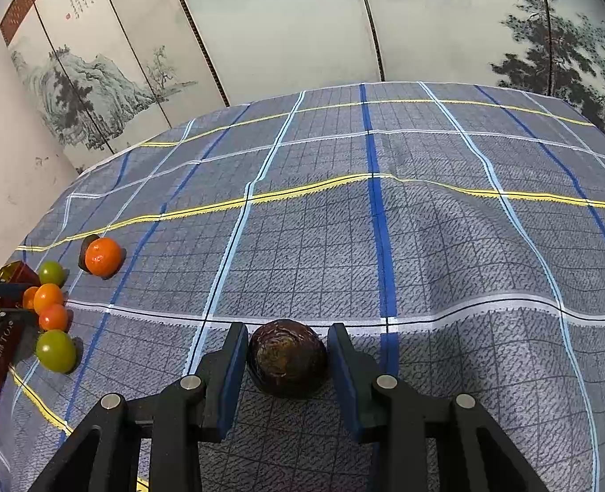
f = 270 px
Find the distance between the point at [239, 429] and the camera. 10.3 cm.
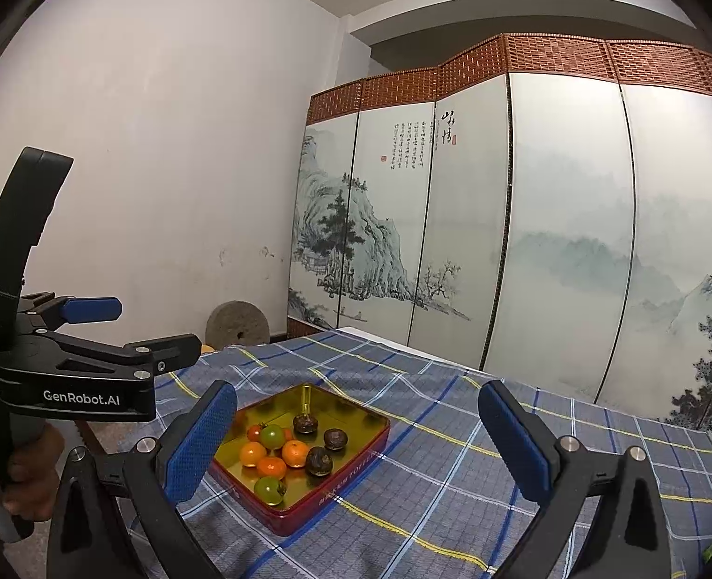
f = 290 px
Find the distance between the point at [285, 382] and the camera. 53.5 cm.
